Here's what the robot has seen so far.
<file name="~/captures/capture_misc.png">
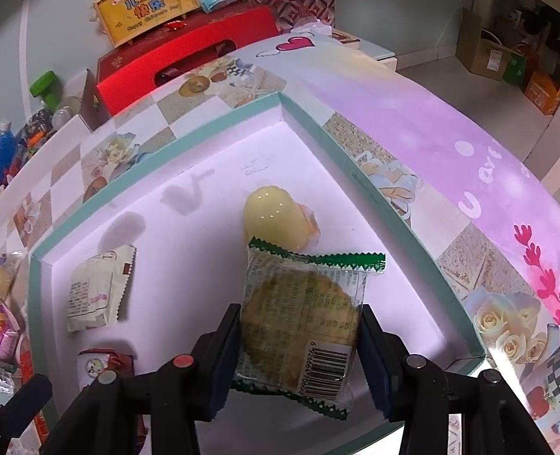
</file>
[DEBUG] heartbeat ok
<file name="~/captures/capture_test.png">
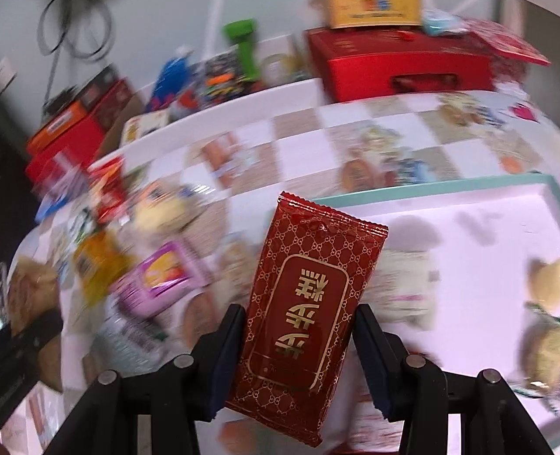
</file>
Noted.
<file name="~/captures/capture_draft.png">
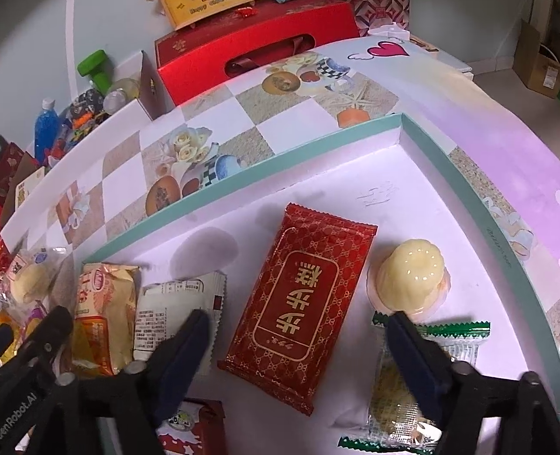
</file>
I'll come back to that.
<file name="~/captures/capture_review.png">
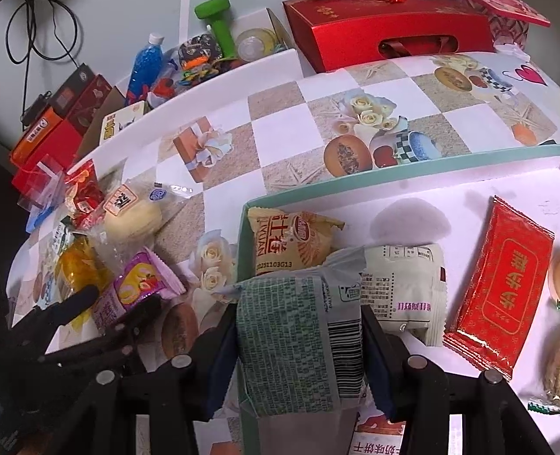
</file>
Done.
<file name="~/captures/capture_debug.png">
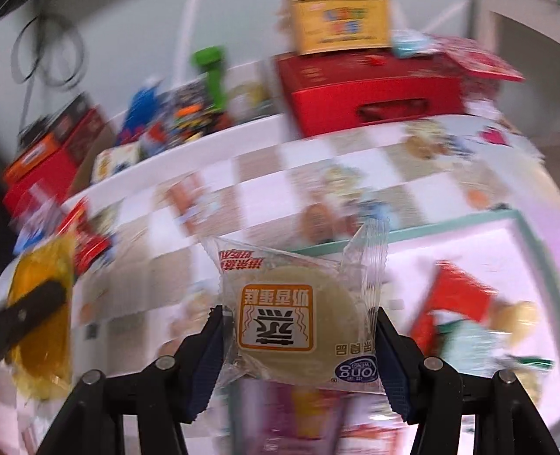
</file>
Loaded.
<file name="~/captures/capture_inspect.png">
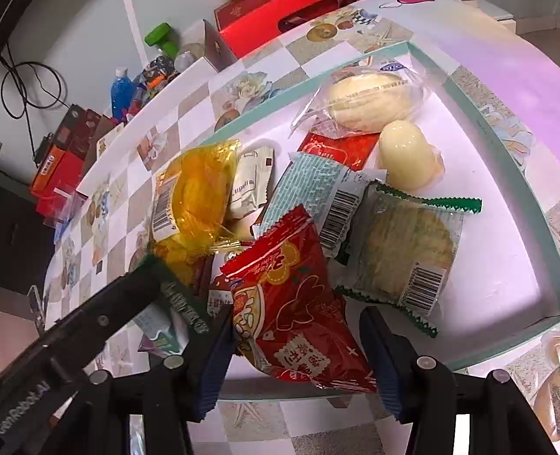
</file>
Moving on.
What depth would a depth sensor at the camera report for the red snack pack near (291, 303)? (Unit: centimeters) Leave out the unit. 9.6
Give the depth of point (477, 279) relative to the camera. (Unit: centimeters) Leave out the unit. 11.9
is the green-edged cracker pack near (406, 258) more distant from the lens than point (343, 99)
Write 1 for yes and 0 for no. 0
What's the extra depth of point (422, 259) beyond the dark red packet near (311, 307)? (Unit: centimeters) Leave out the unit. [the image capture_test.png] 6.3
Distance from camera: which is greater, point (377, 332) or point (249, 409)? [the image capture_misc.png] point (249, 409)
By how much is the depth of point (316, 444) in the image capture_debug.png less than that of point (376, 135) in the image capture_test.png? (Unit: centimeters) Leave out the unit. 13.6
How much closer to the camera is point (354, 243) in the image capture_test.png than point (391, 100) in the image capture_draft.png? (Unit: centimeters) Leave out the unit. 8.1
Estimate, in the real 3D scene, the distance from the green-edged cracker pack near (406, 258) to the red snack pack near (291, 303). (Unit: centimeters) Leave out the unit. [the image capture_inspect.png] 7.0
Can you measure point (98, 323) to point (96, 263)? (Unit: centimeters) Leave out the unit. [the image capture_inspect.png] 35.4
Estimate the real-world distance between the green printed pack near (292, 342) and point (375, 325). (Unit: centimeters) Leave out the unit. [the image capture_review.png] 3.2
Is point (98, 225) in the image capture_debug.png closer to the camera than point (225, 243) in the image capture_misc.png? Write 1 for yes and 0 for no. 0
